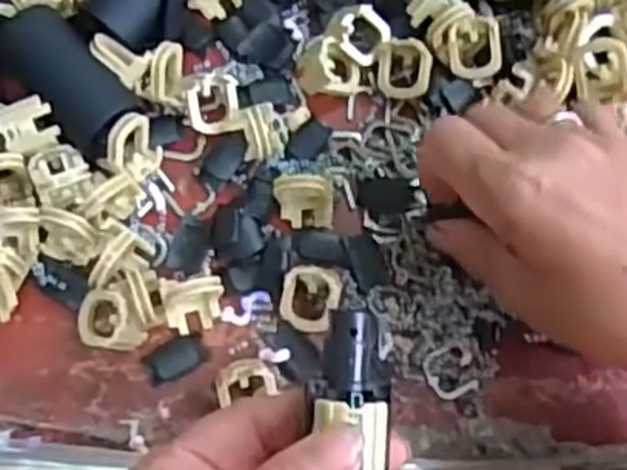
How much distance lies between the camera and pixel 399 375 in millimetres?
334

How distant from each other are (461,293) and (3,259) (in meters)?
0.173

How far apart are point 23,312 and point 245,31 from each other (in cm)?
15.1

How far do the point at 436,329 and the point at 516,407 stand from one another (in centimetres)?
4.1

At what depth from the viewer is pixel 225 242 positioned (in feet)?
1.119

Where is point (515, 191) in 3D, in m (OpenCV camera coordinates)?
(0.064, -0.014, 0.281)

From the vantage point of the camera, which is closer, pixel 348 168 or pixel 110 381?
pixel 110 381

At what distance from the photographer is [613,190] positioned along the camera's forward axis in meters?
0.285

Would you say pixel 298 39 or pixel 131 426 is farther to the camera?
pixel 298 39

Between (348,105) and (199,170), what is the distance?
0.232 feet

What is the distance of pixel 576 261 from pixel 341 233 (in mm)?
105

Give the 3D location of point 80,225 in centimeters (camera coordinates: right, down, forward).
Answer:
(-8.8, -0.4, 32.6)

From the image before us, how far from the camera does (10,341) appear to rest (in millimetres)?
324

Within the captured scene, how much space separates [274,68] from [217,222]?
0.246ft

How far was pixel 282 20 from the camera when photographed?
1.226ft

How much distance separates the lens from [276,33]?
1.223ft

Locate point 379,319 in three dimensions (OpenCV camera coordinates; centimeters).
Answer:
(2.5, 3.2, 33.9)

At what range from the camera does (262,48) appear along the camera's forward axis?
37.1cm

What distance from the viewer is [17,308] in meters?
0.327

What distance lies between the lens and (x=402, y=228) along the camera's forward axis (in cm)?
34.9
